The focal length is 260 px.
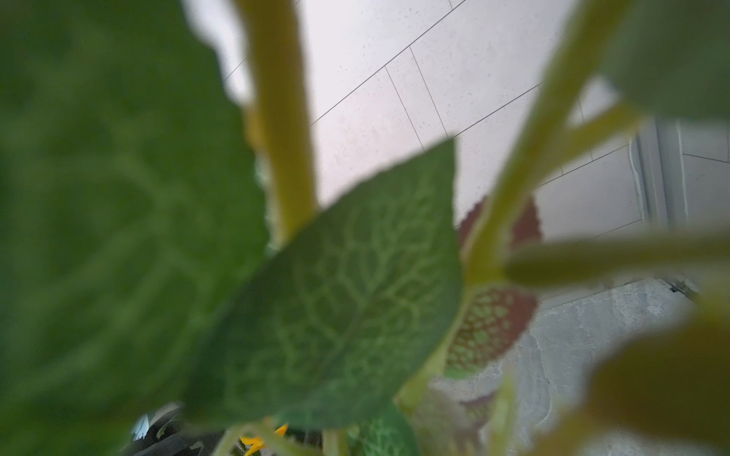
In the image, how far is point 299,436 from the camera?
0.07 metres

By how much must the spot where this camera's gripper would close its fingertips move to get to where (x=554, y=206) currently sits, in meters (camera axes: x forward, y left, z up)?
(0.306, -0.313, 0.096)

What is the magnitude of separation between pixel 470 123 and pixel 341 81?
198mm

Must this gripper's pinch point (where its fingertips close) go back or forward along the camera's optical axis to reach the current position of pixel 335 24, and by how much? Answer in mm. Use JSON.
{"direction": "forward", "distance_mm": 255}

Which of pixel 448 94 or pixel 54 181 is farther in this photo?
pixel 448 94

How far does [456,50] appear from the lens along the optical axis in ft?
1.11

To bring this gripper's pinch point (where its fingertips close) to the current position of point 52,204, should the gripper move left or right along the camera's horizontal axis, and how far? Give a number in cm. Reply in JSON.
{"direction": "left", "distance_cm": 3.2}

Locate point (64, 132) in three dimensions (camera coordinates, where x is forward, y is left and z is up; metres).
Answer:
(0.026, 0.029, 0.010)

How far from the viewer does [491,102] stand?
356 mm

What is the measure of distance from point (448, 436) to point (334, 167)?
0.39 metres

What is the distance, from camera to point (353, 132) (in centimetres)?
40.3

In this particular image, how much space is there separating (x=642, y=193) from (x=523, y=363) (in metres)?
0.29

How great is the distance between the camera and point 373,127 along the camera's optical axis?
39.4 cm

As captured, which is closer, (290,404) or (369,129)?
(290,404)

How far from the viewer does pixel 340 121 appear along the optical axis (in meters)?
0.40

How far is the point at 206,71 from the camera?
0.105ft

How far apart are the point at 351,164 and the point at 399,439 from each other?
38.8 cm

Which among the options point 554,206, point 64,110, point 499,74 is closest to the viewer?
point 64,110

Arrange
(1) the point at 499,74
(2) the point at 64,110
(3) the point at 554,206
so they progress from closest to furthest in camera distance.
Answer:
1. (2) the point at 64,110
2. (1) the point at 499,74
3. (3) the point at 554,206

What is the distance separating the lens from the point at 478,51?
0.34 metres

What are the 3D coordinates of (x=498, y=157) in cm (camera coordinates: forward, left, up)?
(38.5, -21.5, 11.3)

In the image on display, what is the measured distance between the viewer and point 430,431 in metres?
0.08

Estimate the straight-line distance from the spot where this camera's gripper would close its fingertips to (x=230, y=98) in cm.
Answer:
9.3

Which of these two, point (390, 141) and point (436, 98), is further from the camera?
point (390, 141)

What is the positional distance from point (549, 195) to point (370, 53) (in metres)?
0.34

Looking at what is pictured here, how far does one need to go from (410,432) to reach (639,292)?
0.52 m

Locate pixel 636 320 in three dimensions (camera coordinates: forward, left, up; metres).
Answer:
(0.361, -0.399, -0.108)
